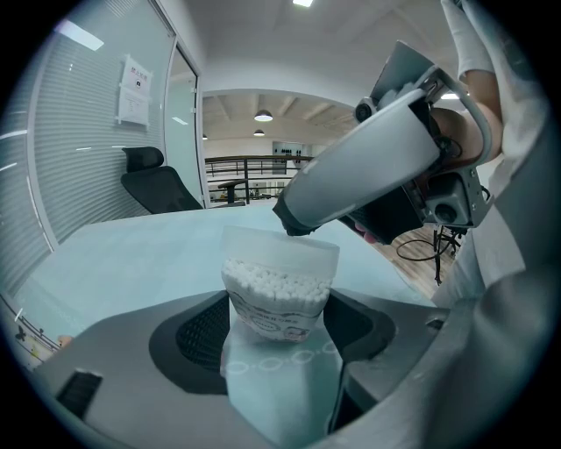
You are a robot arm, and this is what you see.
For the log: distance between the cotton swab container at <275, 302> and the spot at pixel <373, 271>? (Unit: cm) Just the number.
18.1
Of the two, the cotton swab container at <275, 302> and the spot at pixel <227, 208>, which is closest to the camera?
cotton swab container at <275, 302>
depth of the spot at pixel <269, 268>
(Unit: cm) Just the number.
7.6
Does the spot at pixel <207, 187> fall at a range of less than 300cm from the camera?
Yes
